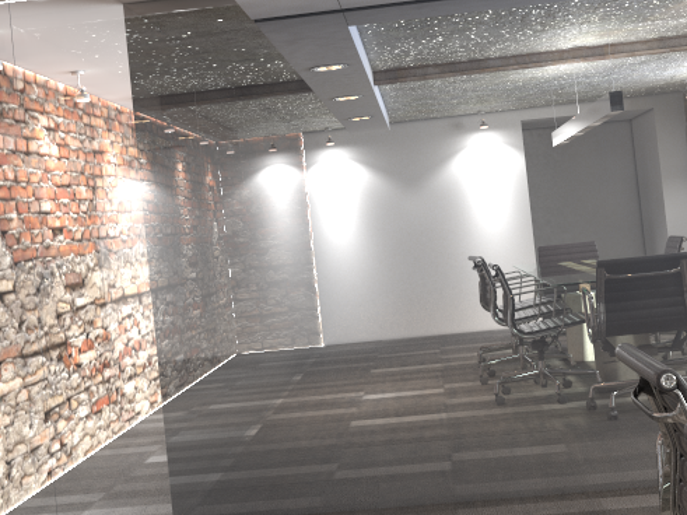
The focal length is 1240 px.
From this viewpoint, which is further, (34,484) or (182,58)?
(182,58)

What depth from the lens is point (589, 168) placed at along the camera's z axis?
495 cm

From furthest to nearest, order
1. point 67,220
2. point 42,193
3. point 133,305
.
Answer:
point 133,305
point 67,220
point 42,193

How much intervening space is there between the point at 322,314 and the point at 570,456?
1.13 meters

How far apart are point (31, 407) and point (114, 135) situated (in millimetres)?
1516

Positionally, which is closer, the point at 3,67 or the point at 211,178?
the point at 3,67

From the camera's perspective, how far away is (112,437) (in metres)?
4.29

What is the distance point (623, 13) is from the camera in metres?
4.92

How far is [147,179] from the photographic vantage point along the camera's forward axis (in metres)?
5.07

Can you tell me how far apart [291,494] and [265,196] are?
121cm

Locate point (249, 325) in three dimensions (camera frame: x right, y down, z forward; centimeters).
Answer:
(-38, 27, 506)

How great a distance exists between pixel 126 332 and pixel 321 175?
1.03 metres

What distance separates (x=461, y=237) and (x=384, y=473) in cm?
100

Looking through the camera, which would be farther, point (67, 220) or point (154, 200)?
point (154, 200)

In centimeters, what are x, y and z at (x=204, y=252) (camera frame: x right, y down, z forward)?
(-57, -2, 506)

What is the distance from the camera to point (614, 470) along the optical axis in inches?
196

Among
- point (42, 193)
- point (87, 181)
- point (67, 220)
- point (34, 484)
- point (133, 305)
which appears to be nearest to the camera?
point (34, 484)

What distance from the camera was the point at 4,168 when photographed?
342 cm

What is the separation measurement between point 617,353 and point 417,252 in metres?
2.49

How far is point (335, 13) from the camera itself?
5.00m

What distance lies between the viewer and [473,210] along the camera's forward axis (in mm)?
4985

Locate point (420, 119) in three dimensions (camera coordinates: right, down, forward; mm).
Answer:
(309, -556, 4991)

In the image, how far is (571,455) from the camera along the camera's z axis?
499 centimetres
